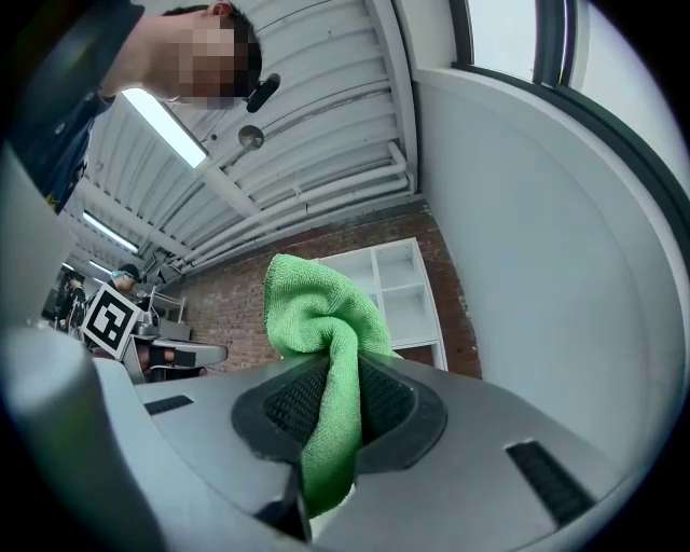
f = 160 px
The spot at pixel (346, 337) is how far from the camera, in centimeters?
10.1 cm

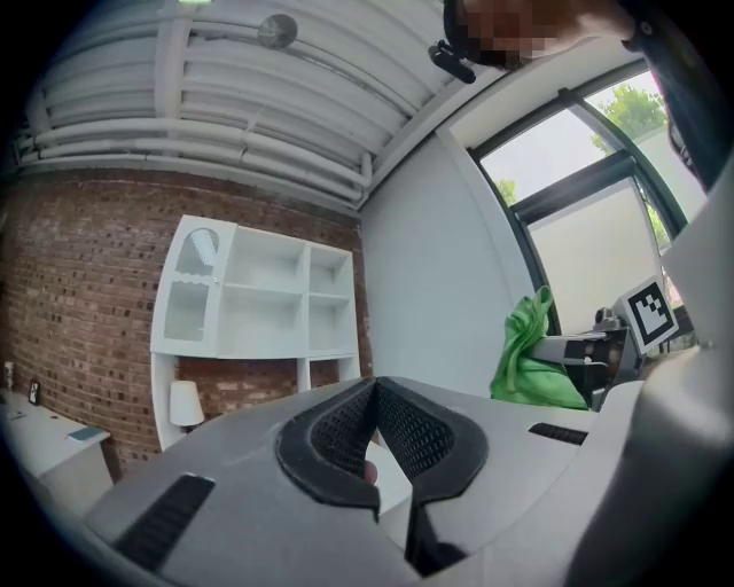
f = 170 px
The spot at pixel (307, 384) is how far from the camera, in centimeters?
79.3 cm

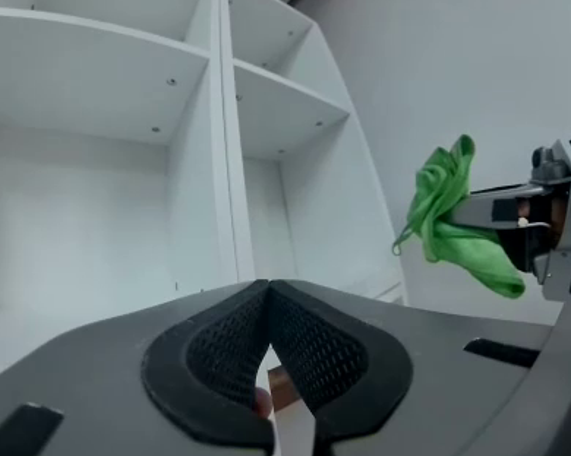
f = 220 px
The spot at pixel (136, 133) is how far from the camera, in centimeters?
32.7 cm

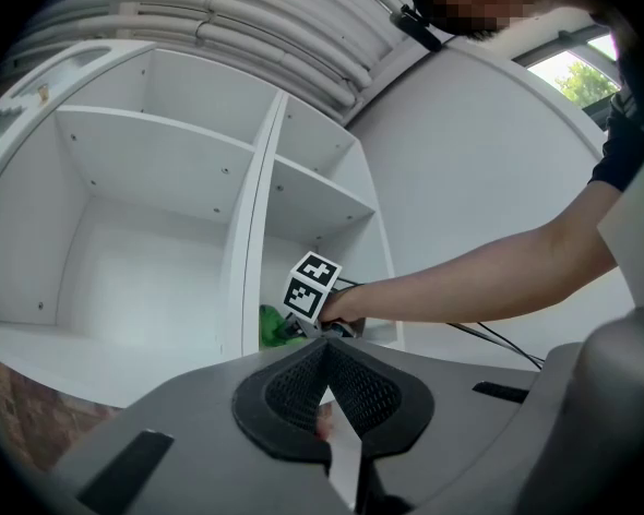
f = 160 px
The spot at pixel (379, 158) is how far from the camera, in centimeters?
85.2 cm

